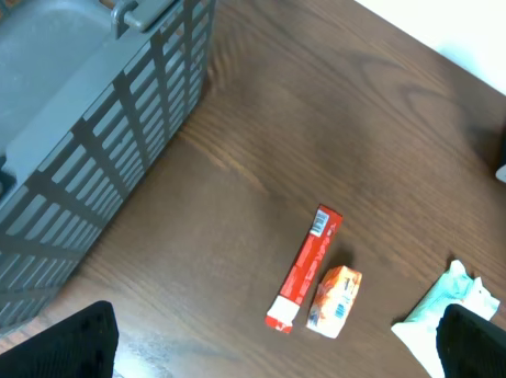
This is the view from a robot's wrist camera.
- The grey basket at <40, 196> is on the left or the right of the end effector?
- It's left for the grey basket at <40, 196>.
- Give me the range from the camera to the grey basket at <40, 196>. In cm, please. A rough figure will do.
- Approximately 21 cm.
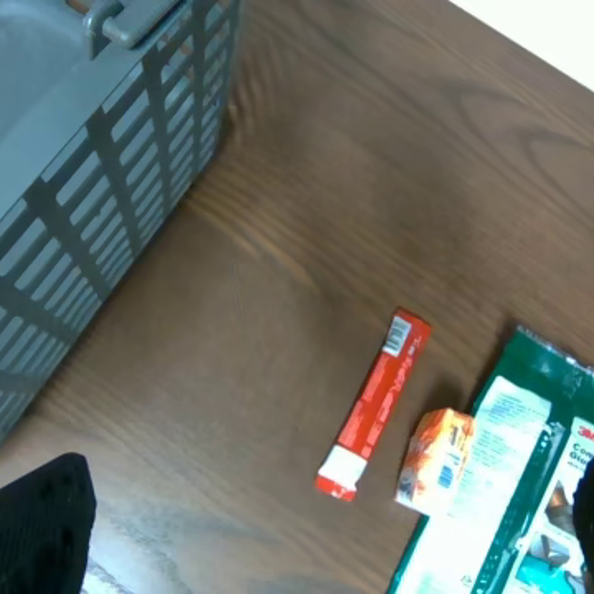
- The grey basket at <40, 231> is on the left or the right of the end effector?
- It's left for the grey basket at <40, 231>.
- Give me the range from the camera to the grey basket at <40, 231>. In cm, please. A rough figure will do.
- Approximately 22 cm.
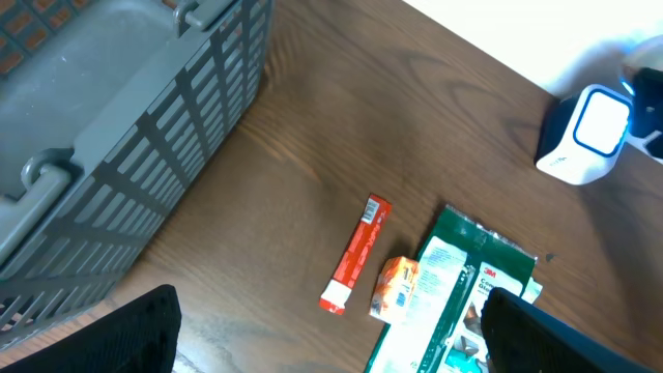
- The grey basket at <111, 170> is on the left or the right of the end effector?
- It's left for the grey basket at <111, 170>.
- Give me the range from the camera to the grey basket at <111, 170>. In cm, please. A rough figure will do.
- Approximately 20 cm.
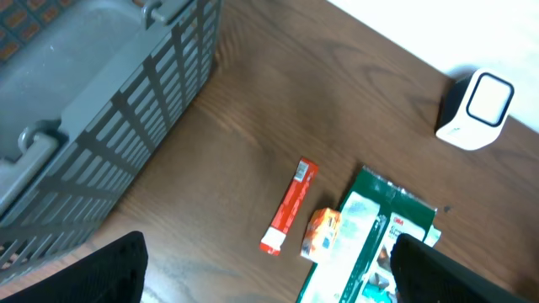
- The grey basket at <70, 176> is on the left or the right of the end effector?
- It's left for the grey basket at <70, 176>.
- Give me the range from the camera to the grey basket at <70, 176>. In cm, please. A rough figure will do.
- Approximately 21 cm.
